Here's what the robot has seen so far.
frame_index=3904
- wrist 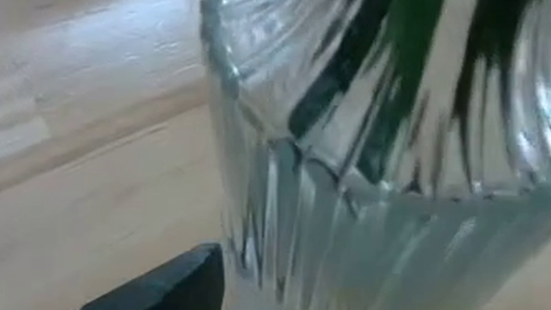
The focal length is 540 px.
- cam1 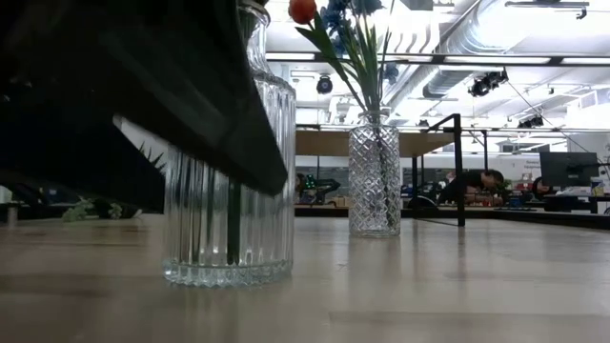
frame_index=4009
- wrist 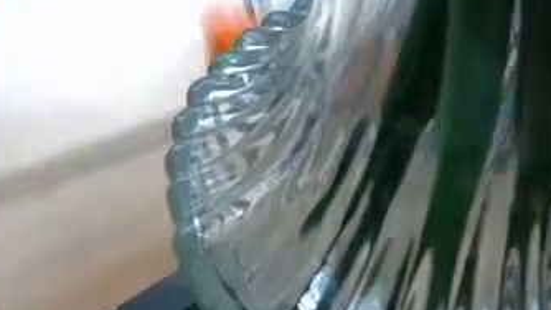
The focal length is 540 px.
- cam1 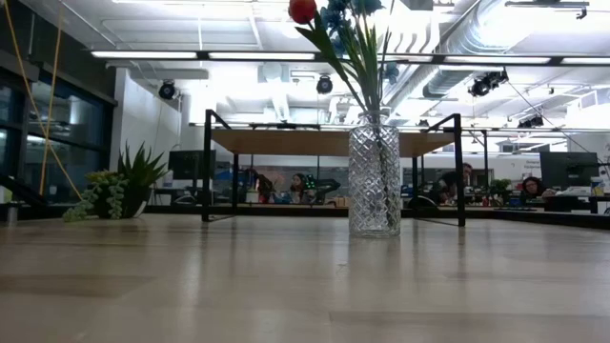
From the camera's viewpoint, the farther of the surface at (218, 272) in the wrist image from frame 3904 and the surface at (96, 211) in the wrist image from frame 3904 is the surface at (96, 211) in the wrist image from frame 3904.
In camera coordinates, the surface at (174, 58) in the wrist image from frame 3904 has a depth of 18.5 centimeters.
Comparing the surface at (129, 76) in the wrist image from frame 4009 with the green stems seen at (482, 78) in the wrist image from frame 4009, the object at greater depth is the surface at (129, 76) in the wrist image from frame 4009.
